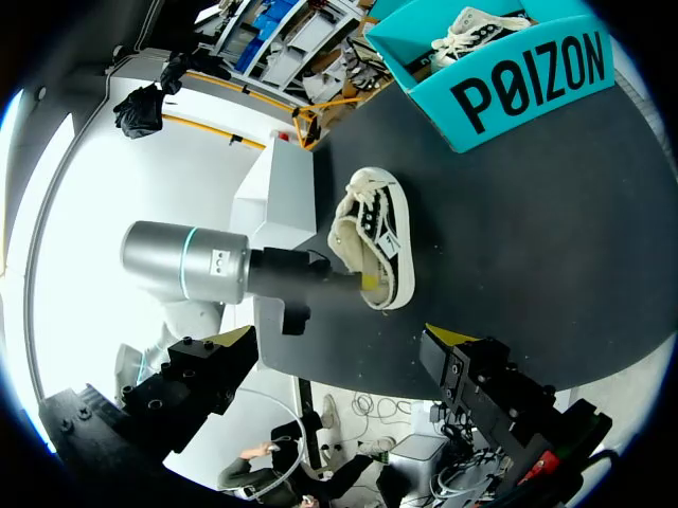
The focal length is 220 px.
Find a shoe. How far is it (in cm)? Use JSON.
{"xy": [368, 237], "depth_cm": 31.6}
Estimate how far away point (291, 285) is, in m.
0.268
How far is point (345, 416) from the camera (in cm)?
130.4
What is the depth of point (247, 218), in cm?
85.4
